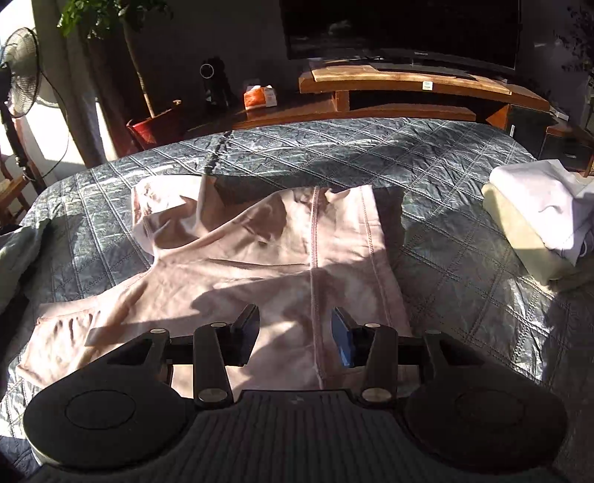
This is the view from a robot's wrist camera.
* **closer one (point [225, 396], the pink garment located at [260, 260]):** point [225, 396]
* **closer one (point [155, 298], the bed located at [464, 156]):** point [155, 298]
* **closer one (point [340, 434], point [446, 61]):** point [340, 434]
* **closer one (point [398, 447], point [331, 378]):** point [398, 447]
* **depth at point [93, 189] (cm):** 46.9
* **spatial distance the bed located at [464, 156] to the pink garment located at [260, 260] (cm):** 37.5
